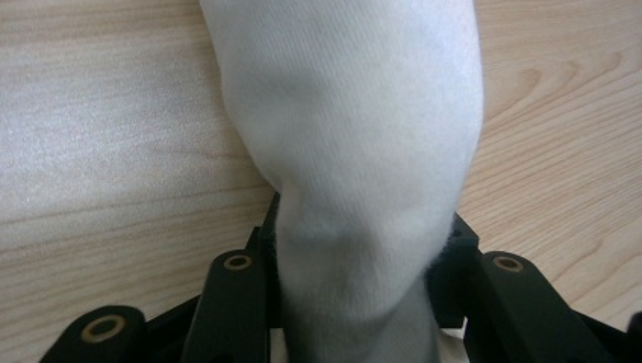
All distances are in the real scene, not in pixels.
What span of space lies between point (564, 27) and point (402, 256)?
0.669 feet

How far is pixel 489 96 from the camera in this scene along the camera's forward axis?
0.156 m

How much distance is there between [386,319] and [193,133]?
0.257ft

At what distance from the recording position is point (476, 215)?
0.139 metres

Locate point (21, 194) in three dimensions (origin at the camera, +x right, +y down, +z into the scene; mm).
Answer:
(-78, 3, 85)

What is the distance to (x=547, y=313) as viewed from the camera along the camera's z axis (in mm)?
56

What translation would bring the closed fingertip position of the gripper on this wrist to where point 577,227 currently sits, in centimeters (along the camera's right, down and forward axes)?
(11.8, 1.7, 5.0)

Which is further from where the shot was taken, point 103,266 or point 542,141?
point 542,141

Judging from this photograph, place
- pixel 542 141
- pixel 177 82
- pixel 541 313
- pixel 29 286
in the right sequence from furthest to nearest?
pixel 542 141
pixel 177 82
pixel 29 286
pixel 541 313

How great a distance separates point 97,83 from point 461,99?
99mm

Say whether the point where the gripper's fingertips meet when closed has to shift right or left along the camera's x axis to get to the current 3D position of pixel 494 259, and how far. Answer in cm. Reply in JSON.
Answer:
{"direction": "right", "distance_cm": 2.8}

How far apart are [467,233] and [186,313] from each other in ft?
0.215

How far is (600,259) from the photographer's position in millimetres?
164

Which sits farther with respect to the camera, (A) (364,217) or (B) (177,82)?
(B) (177,82)

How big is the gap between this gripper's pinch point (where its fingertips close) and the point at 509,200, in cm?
8.4

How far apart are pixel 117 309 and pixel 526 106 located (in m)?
0.185

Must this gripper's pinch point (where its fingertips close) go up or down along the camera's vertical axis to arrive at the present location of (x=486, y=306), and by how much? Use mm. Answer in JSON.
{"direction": "down", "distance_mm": 17}

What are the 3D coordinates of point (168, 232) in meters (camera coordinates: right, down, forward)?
(-0.044, 0.015, 0.096)

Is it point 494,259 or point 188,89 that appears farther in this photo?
point 188,89

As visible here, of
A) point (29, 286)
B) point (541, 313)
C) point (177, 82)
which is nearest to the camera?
point (541, 313)

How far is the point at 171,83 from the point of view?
0.341 ft

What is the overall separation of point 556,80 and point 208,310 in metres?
0.205

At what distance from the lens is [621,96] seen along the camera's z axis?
19.7cm

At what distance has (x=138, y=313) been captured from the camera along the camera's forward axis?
0.197ft

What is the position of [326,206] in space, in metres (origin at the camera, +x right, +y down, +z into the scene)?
(0.001, 0.005, 0.062)

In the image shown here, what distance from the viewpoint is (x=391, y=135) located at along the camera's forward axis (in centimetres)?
5.8

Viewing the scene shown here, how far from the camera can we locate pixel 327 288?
0.066 meters
